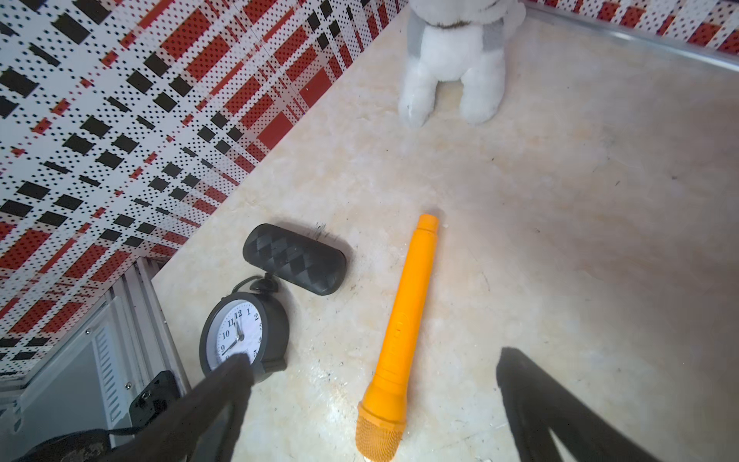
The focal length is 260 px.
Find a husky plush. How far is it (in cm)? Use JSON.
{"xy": [460, 32], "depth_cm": 27.8}
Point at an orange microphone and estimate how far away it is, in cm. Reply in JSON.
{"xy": [381, 420], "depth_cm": 23.4}
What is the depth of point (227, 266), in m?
0.409
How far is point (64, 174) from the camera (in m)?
0.344
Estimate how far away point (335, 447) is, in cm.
28.0
